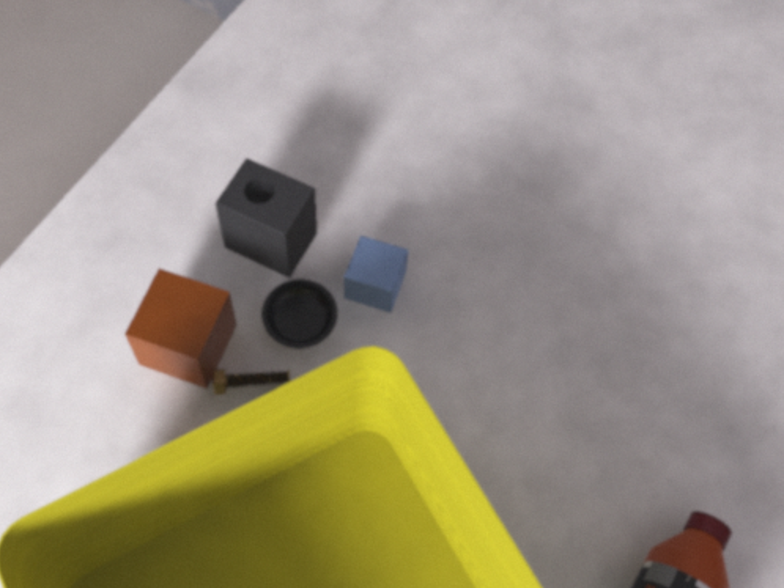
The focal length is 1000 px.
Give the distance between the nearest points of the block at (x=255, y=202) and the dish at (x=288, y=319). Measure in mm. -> 8
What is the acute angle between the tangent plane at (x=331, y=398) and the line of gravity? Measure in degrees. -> 0
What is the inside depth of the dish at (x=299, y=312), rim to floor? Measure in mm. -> 9
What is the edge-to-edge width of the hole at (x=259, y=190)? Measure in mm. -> 24
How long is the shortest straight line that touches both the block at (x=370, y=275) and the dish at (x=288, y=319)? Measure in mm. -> 9
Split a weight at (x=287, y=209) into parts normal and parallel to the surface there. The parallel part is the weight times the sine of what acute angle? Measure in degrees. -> 1
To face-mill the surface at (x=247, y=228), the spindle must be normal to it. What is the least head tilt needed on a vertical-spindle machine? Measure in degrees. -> 90
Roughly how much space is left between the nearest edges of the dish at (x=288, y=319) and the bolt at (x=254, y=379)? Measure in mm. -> 18
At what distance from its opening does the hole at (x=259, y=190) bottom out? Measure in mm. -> 20
